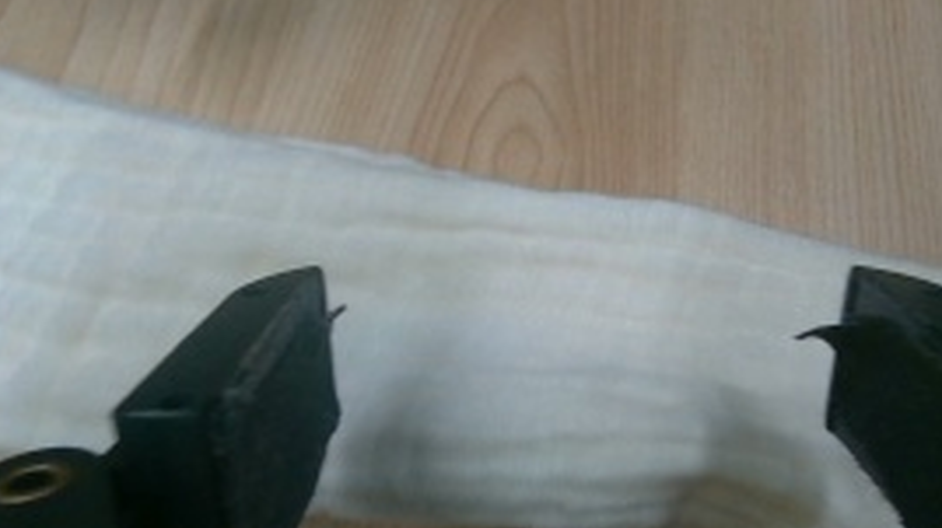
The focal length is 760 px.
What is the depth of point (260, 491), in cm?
7.6
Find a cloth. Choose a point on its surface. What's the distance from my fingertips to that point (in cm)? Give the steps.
Where the fingertips would meet: at (596, 342), depth ≈ 11.2 cm
Cloth: at (583, 379), depth ≈ 13.2 cm
Ahead = object depth − fingertip depth = 13.2 − 11.2 = 2.0 cm
Right of the fingertips ≈ -0.1 cm
Down from the fingertips ≈ 0.7 cm
Distance = √(ahead² + right² + down²) = √(2.0² + (-0.1)² + 0.7²) = 2.1 cm
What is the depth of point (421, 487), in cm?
12.7
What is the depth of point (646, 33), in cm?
17.7
